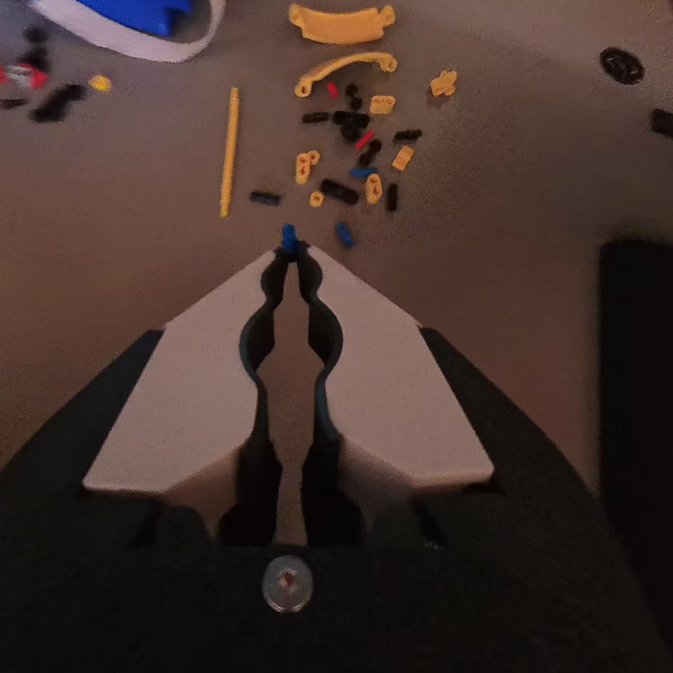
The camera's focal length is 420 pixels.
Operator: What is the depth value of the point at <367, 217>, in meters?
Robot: 0.243 m
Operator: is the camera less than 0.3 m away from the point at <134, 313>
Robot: Yes
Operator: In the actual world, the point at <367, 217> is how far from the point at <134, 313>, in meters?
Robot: 0.139 m
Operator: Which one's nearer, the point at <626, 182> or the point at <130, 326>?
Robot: The point at <130, 326>
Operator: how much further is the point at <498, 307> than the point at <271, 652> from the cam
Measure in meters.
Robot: 0.201 m
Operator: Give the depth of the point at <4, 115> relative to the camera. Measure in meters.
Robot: 0.207 m
